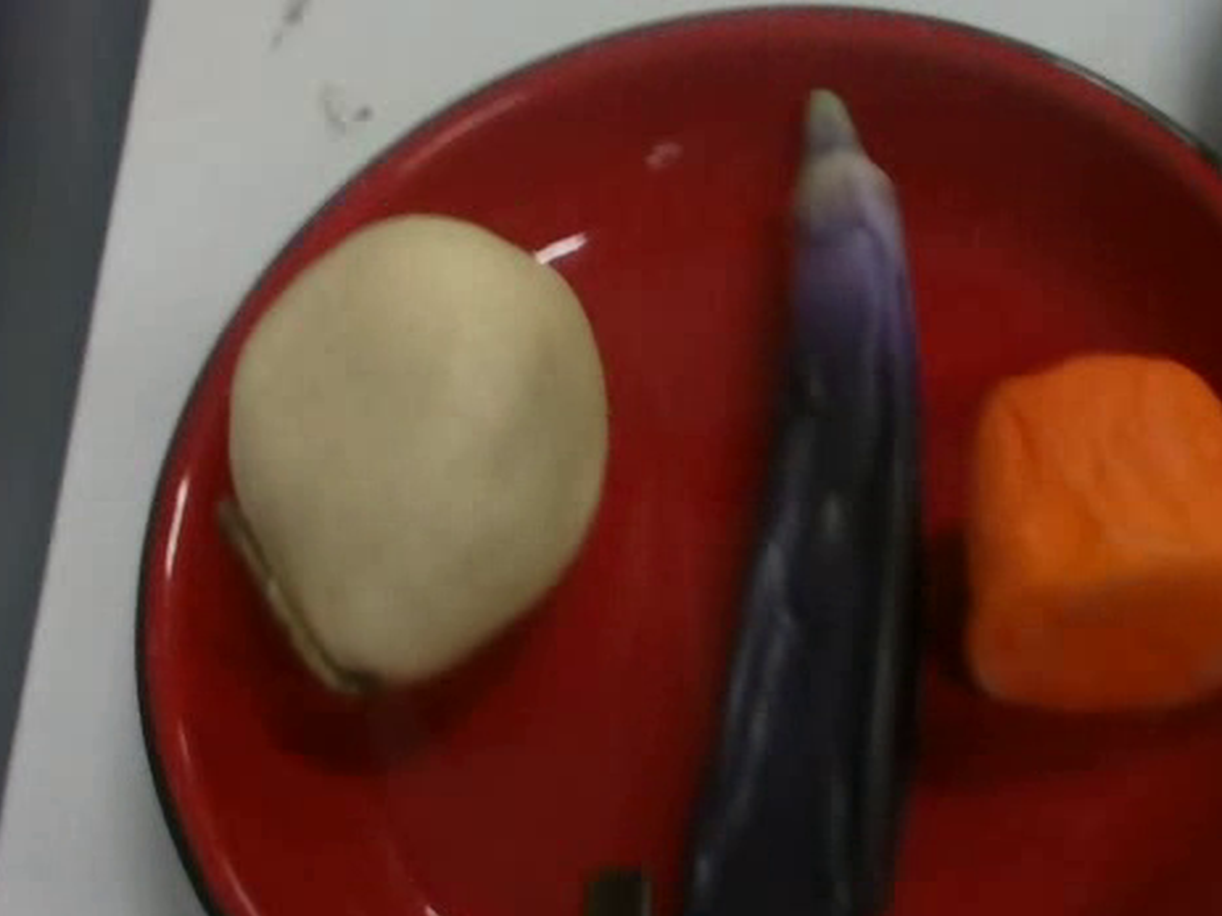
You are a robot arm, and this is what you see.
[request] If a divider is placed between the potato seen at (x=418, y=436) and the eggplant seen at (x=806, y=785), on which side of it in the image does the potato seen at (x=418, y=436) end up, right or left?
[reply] Left.
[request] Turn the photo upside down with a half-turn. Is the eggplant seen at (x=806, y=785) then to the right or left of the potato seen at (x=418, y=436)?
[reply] Left.
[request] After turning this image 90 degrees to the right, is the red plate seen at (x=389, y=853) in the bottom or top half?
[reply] Top.
